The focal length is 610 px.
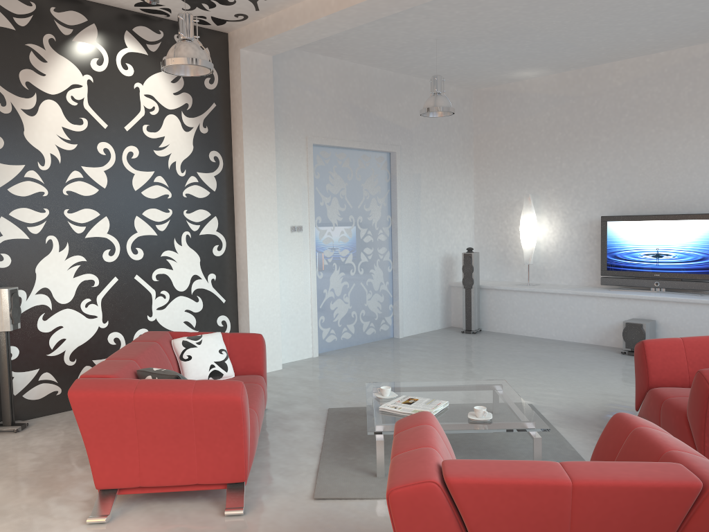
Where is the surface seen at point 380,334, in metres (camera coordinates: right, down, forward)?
(0.34, 0.91, 8.11)

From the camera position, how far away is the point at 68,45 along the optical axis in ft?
16.9

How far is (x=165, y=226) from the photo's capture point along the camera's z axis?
582 cm

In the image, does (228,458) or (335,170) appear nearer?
(228,458)

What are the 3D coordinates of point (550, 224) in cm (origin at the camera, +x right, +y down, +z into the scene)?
(271, -58, 848)

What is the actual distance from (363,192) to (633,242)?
335 cm

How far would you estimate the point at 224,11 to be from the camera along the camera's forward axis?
5.60 m

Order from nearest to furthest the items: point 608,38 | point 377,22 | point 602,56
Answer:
point 377,22 < point 608,38 < point 602,56

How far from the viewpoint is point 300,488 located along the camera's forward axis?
3.60 meters

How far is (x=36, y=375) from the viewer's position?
5063 millimetres

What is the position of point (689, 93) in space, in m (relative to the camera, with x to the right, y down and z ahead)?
(3.90, -2.01, 7.14)

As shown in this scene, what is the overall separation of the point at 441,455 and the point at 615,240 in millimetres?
6159

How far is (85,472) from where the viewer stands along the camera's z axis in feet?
12.9

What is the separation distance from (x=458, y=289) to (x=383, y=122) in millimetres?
2661

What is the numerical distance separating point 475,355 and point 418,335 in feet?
4.58

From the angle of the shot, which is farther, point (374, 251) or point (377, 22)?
point (374, 251)

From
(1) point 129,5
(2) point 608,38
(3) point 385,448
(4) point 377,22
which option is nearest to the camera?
(3) point 385,448

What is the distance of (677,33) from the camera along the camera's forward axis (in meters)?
6.59

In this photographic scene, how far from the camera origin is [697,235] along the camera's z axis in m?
6.95

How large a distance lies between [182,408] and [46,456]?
1606mm

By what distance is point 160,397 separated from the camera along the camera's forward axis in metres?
3.27

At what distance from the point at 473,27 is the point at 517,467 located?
207 inches

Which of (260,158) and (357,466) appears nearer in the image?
(357,466)
